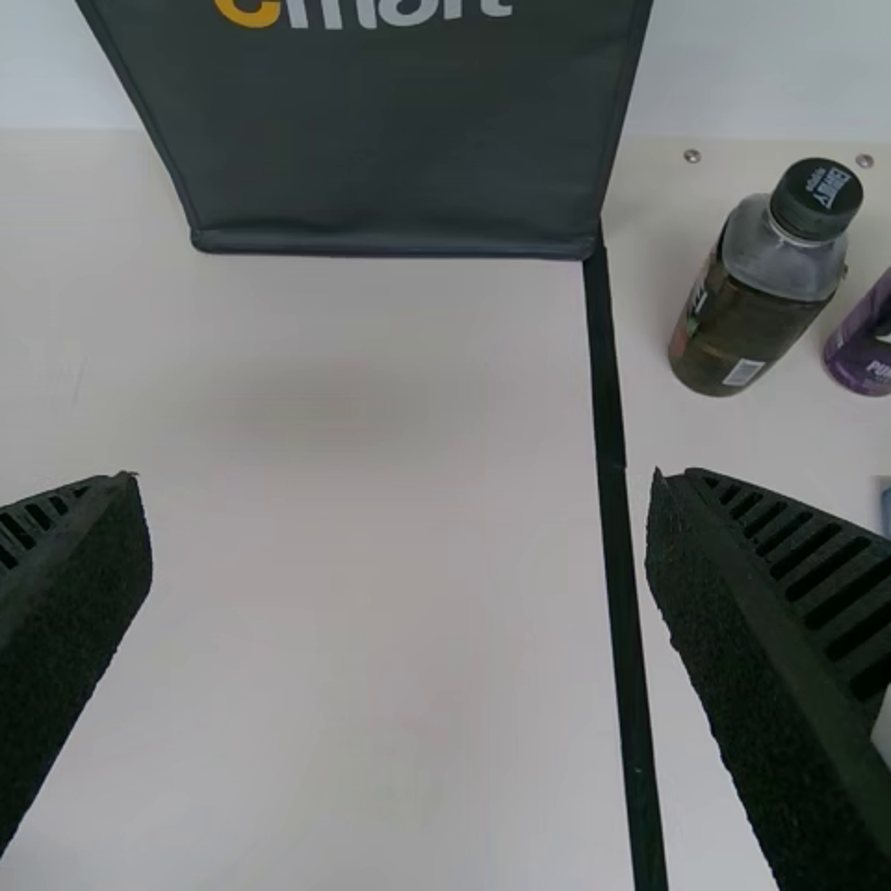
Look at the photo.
How wide should I open the fingers to get around the bottle at (773, 270), in inches? Number only. -> 2.5
How far away from the viewer does the bottle at (773, 270) sit, in inches? Number only. -> 15.1
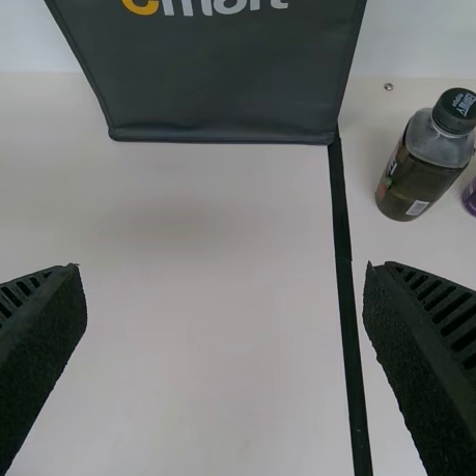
How far away from the viewer does the bottle at (434, 150) sit, in inches? Number only. -> 15.1
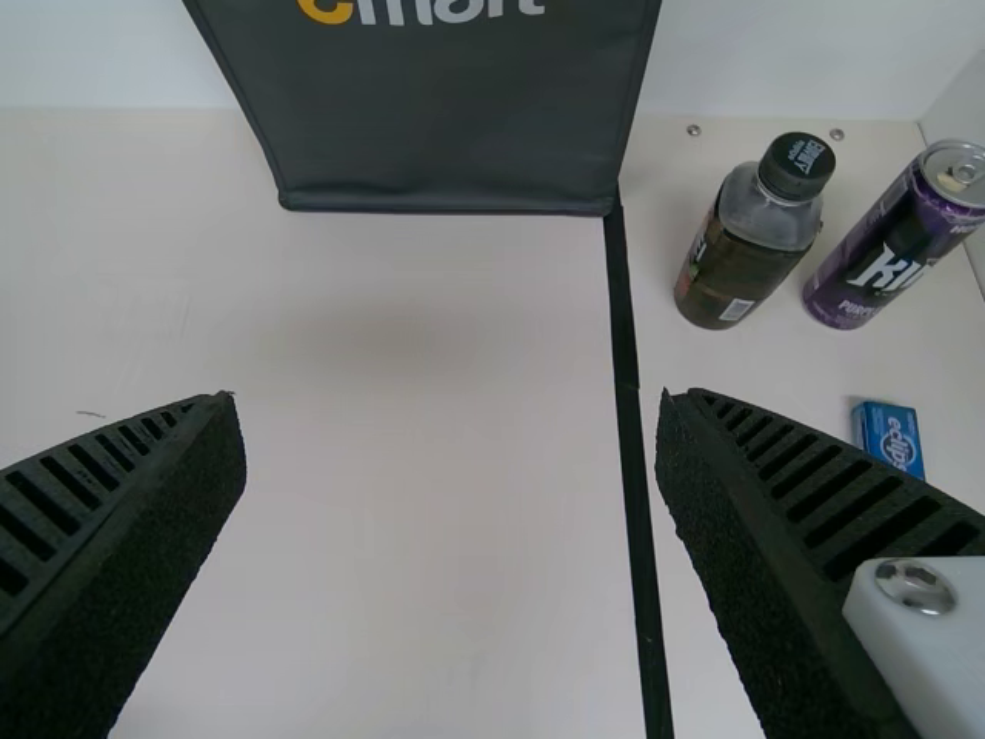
How far away from the viewer does the bottle at (761, 227) sit, in inches? Number only. -> 15.1
